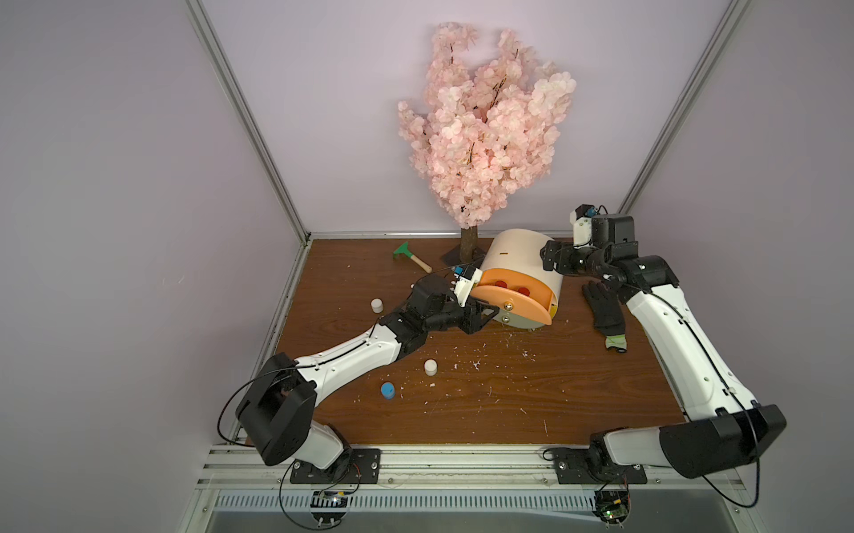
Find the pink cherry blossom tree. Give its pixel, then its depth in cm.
(478, 137), 66.5 cm
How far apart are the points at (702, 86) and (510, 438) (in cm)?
100.6
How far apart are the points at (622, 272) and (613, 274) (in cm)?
1.3
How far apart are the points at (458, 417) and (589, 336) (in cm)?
45.8
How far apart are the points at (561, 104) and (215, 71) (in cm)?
82.8
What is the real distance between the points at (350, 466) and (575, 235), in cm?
72.5
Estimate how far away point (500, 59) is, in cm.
73.1
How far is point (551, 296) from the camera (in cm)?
80.6
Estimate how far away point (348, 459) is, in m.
0.665
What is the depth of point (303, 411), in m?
0.424
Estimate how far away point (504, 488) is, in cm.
72.8
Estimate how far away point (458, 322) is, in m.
0.696
